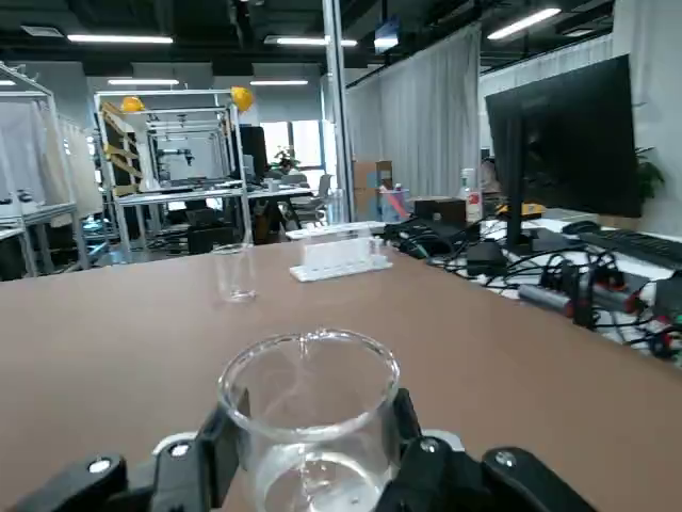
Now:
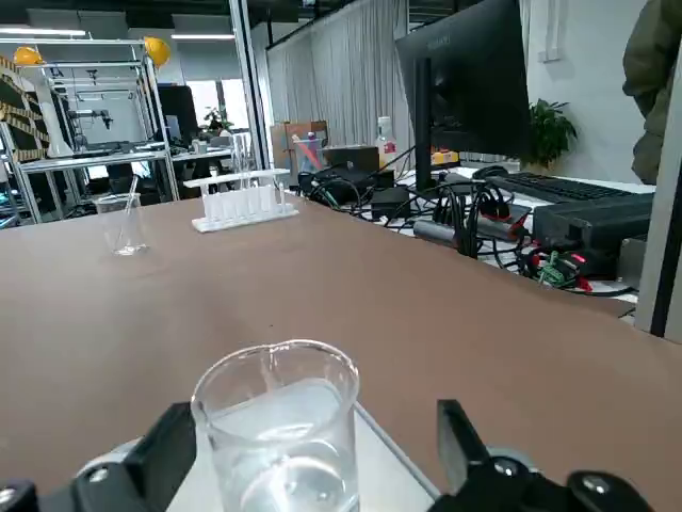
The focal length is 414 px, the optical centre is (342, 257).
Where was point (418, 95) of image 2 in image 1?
[510, 152]
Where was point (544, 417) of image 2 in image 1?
out of view
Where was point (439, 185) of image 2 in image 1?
[531, 241]
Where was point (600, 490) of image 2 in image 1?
on the gripper
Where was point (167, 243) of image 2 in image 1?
[271, 291]
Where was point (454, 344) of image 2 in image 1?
[603, 434]
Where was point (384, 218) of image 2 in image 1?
[482, 276]
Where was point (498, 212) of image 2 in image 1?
[612, 281]
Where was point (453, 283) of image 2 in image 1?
[579, 360]
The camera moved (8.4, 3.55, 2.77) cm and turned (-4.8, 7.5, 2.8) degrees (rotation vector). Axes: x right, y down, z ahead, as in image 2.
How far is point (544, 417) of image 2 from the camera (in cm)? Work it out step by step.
Match in image 1: out of view, so can't triangulate
Depth ≈ 26.9 cm
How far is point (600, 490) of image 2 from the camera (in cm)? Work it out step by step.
Match in image 1: it moves with the camera, so can't triangulate
Depth ≈ 8.7 cm
